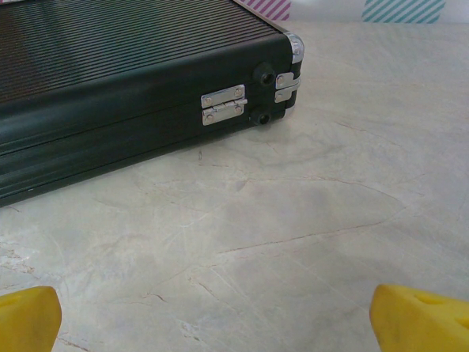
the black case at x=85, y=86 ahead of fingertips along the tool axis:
116 millimeters
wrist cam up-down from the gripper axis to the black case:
up by 46 millimeters
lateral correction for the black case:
left
